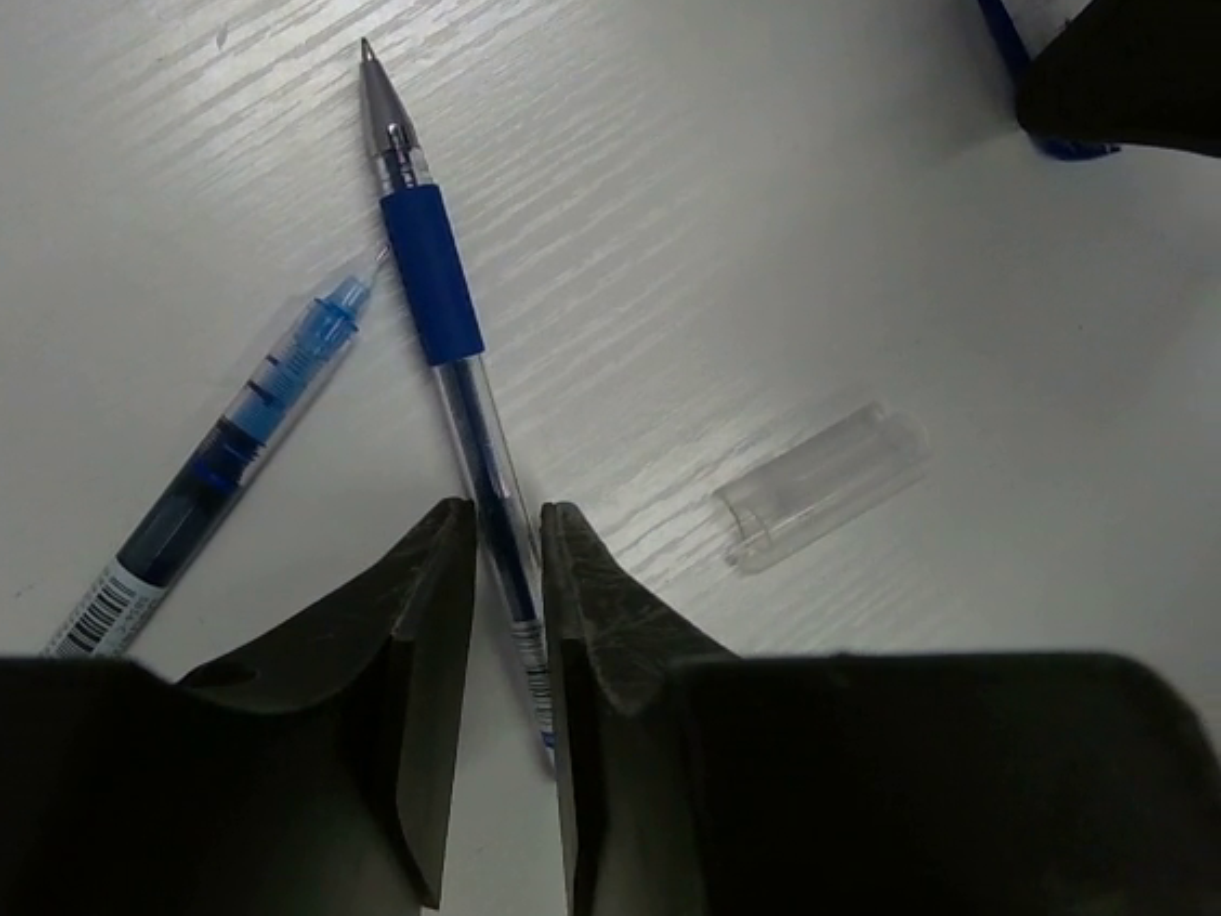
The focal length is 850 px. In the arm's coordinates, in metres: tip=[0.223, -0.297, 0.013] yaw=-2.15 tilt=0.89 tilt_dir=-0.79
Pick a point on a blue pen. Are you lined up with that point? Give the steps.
Blue pen: at (280, 390)
Where the gripper would land, going straight down: (500, 515)
Gap right in the picture ≈ -0.036 m
Gap up in the picture ≈ 0.023 m
Picture right, in the arm's axes = (cos(yaw), sin(yaw)) = (cos(-2.15), sin(-2.15)) = (-0.547, -0.837)
Picture up, in the arm's axes = (-sin(yaw), cos(yaw)) = (0.837, -0.547)
Move = gap right * picture right + gap up * picture up = -0.036 * (-0.547, -0.837) + 0.023 * (0.837, -0.547) = (0.039, 0.018) m
Goal = tip + move = (0.223, -0.297) + (0.039, 0.018) = (0.262, -0.279) m
Length of the move = sqrt(0.039^2 + 0.018^2) = 0.043 m
Lined up (within 0.02 m)? 0.043 >= 0.02, so no
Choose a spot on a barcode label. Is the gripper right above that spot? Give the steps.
Barcode label: at (117, 607)
Where the gripper would land, going straight down: (500, 515)
Gap right in the picture ≈ -0.062 m
Gap up in the picture ≈ -0.012 m
Picture right, in the arm's axes = (cos(yaw), sin(yaw)) = (cos(-2.15), sin(-2.15)) = (-0.547, -0.837)
Picture up, in the arm's axes = (-sin(yaw), cos(yaw)) = (0.837, -0.547)
Move = gap right * picture right + gap up * picture up = -0.062 * (-0.547, -0.837) + (-0.012) * (0.837, -0.547) = (0.024, 0.058) m
Goal = tip + move = (0.223, -0.297) + (0.024, 0.058) = (0.247, -0.239) m
Length of the move = sqrt(0.024^2 + 0.058^2) = 0.063 m
Lined up (within 0.02 m)? 0.063 >= 0.02, so no
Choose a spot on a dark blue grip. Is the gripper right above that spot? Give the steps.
Dark blue grip: at (414, 211)
Where the gripper would land, going straight down: (500, 515)
Gap right in the picture ≈ -0.015 m
Gap up in the picture ≈ 0.051 m
Picture right, in the arm's axes = (cos(yaw), sin(yaw)) = (cos(-2.15), sin(-2.15)) = (-0.547, -0.837)
Picture up, in the arm's axes = (-sin(yaw), cos(yaw)) = (0.837, -0.547)
Move = gap right * picture right + gap up * picture up = -0.015 * (-0.547, -0.837) + 0.051 * (0.837, -0.547) = (0.051, -0.015) m
Goal = tip + move = (0.223, -0.297) + (0.051, -0.015) = (0.274, -0.312) m
Length of the move = sqrt(0.051^2 + (-0.015)^2) = 0.053 m
Lined up (within 0.02 m)? 0.053 >= 0.02, so no
